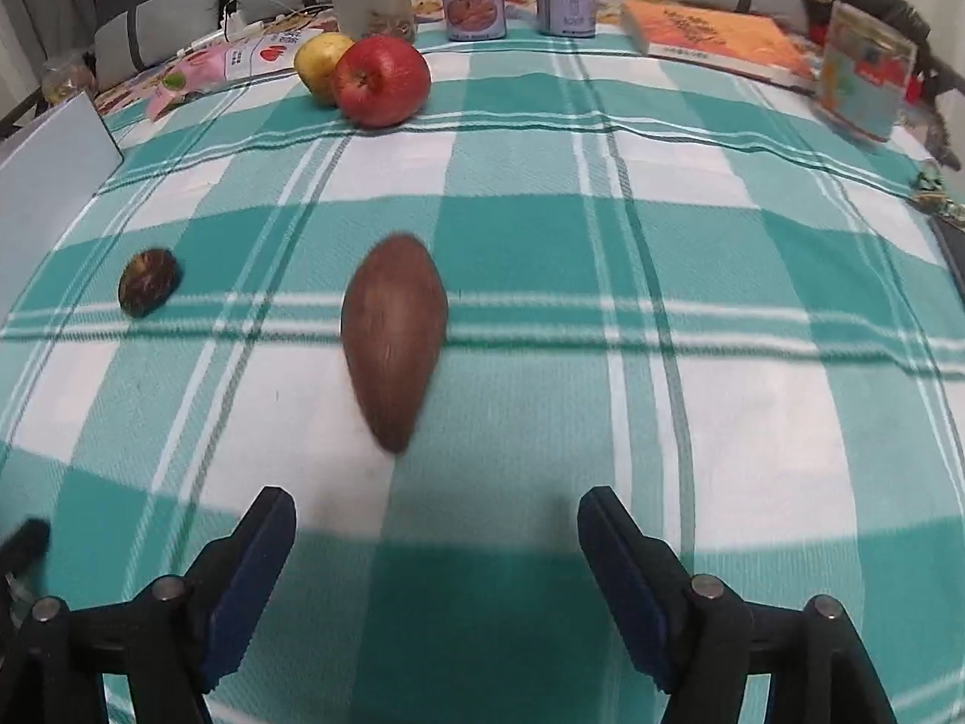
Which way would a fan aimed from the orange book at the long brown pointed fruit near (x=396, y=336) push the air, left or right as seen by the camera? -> Left.
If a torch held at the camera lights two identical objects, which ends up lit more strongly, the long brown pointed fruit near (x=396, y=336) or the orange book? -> The long brown pointed fruit.
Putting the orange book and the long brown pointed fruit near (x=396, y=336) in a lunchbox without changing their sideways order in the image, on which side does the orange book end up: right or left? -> Right.
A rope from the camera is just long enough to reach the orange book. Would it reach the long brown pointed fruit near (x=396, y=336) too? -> Yes.
